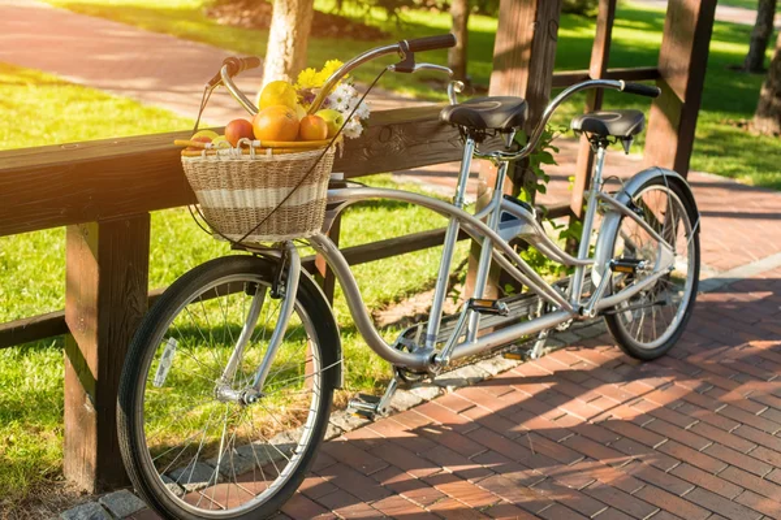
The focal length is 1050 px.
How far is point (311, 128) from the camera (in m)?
2.98
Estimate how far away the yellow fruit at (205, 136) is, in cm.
294.9
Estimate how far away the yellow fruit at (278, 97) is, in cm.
301.2
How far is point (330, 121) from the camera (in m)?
3.12
